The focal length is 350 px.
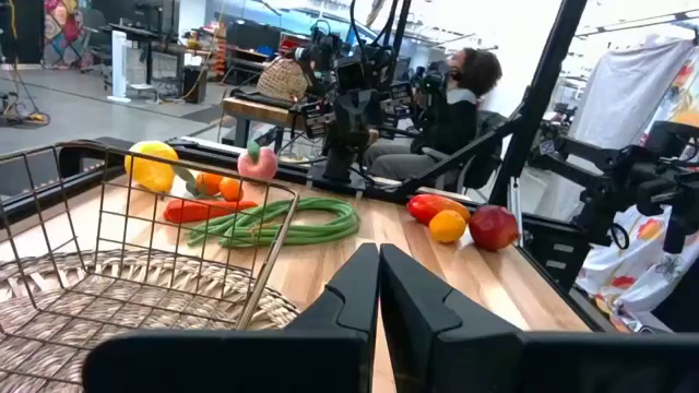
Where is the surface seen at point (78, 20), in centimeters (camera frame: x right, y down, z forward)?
(-383.5, -251.3, 490.2)

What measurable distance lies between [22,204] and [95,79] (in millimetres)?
6332

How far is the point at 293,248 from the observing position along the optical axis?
49.7 centimetres

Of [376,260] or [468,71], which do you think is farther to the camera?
[468,71]

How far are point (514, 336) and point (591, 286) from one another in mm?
3062

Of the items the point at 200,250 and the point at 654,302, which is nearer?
the point at 200,250

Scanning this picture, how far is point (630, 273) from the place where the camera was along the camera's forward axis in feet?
7.462

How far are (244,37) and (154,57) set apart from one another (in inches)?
54.91

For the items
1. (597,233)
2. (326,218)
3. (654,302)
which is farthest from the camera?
(654,302)

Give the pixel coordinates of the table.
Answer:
[382,237]

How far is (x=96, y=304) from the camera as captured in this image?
317 mm

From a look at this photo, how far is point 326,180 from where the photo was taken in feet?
2.436

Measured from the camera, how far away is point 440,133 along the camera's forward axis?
1.877 metres

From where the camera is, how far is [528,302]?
1.598ft

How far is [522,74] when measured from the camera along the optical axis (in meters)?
4.499

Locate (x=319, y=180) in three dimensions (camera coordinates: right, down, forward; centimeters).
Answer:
(-6.7, -3.9, 73.9)

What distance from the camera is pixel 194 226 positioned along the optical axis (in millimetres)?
495

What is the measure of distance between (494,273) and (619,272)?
7.842 feet
